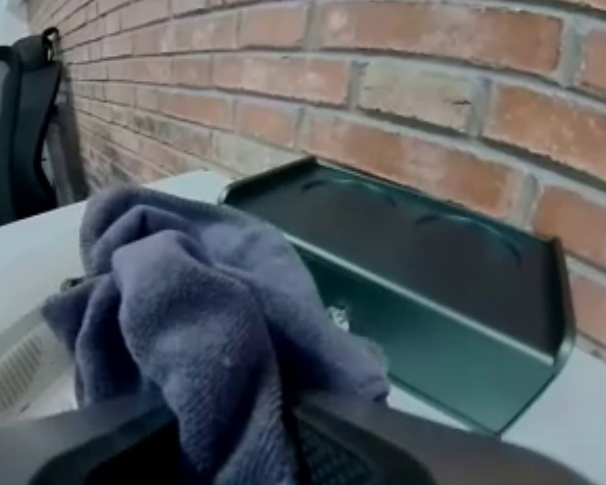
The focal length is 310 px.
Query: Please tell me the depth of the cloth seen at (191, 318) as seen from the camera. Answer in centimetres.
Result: 8.3 centimetres, roughly.
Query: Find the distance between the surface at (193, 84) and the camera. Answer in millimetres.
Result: The surface at (193, 84) sits about 463 millimetres away.
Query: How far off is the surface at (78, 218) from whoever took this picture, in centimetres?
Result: The depth is 33.1 centimetres.
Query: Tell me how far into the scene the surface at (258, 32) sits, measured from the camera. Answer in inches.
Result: Its depth is about 13.7 inches.
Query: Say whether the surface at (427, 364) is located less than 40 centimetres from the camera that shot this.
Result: yes
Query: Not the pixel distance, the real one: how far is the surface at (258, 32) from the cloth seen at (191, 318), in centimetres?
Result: Looks like 38.8 centimetres.
